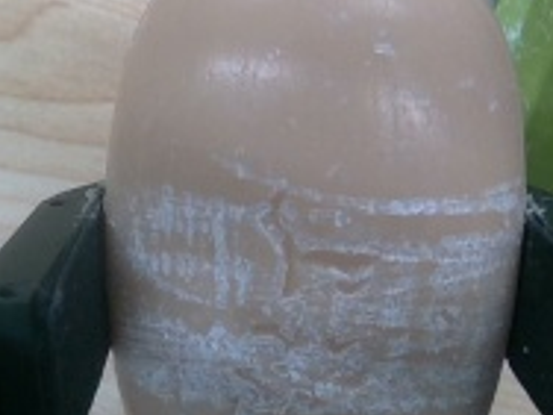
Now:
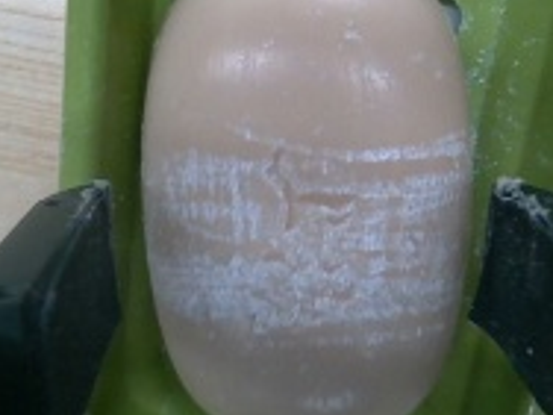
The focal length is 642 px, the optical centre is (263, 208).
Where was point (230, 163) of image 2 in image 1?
moved
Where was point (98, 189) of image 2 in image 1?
on the gripper
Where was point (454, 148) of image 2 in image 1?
moved
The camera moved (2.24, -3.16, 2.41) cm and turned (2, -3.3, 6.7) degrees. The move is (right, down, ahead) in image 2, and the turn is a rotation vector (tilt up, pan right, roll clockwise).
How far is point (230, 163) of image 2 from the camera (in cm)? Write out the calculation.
Match in image 1: it moved, so can't triangulate
Depth ≈ 7.9 cm
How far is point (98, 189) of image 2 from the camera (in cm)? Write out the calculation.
Match in image 1: it moves with the camera, so can't triangulate
Depth ≈ 9.6 cm
